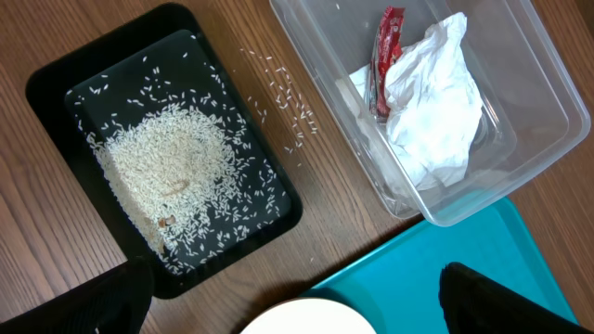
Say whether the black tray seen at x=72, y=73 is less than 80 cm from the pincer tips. yes
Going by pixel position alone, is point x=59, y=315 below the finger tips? yes
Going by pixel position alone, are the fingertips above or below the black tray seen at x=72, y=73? below
